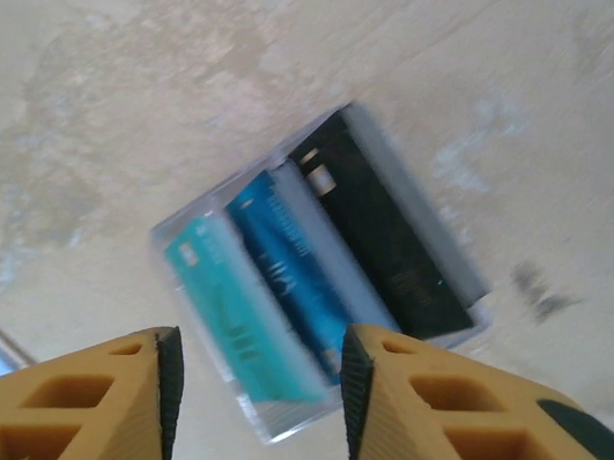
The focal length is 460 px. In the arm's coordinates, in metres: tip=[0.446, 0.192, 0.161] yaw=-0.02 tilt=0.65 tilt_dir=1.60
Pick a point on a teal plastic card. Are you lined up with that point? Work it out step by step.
Teal plastic card: at (228, 312)
Going straight down, the gripper lands at: (272, 306)
Error right in the picture ≈ -0.020 m
Error up in the picture ≈ -0.004 m
Picture right, in the arm's axes = (cos(yaw), sin(yaw)) = (cos(-0.02), sin(-0.02)) = (1.000, -0.020)
Picture up, in the arm's axes = (-sin(yaw), cos(yaw)) = (0.020, 1.000)
Move = error right · picture right + error up · picture up = -0.020 · (1.000, -0.020) + (-0.004) · (0.020, 1.000) = (-0.020, -0.004) m
Goal = tip + move = (0.446, 0.192) + (-0.020, -0.004) = (0.426, 0.188) m
Distance to move = √((-0.020)² + (-0.004)²) = 0.02040 m
Lined up (within 0.02 m)? 0.02040 ≥ 0.02, so no
